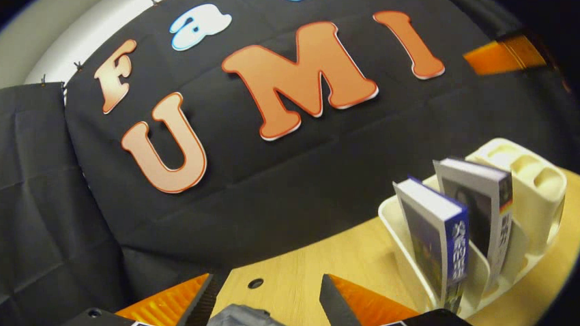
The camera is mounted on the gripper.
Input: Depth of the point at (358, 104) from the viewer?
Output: 60.7 centimeters
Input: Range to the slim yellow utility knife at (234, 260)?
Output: can't see any slim yellow utility knife
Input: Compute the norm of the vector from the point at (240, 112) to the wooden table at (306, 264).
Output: 56.3 centimeters
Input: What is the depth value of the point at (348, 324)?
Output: 8.0 centimeters
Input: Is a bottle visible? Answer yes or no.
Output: no
